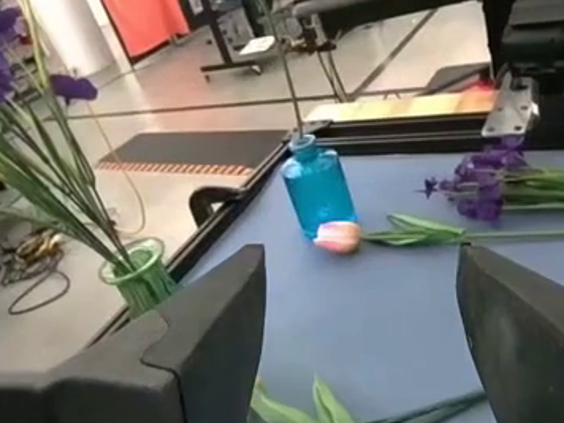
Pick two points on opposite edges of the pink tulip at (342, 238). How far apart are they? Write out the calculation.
Actual size ≈ 4.4 cm
Edges: (316, 238), (358, 238)
Size in pixels = 358 - 316 = 42 px
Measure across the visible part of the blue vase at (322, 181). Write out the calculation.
Actual size ≈ 6.0 cm
Edges: (288, 194), (342, 174)
Size in pixels = √((342 - 288)² + (194 - 174)²) = 58 px
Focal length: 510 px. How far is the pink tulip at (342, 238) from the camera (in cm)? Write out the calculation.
Depth = focal length × actual size / size in pixels = 510 × 4.4 / 42 = 53.4 cm
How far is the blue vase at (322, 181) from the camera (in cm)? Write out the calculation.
Depth = focal length × actual size / size in pixels = 510 × 6.0 / 58 = 52.8 cm
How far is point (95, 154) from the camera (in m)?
3.771
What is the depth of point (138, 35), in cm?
552.2
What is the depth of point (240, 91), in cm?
405.2
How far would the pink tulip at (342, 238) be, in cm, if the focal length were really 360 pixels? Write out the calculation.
Depth = focal length × actual size / size in pixels = 360 × 4.4 / 42 = 37.7 cm
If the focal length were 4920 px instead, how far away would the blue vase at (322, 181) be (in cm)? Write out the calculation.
Depth = focal length × actual size / size in pixels = 4920 × 6.0 / 58 = 509.0 cm
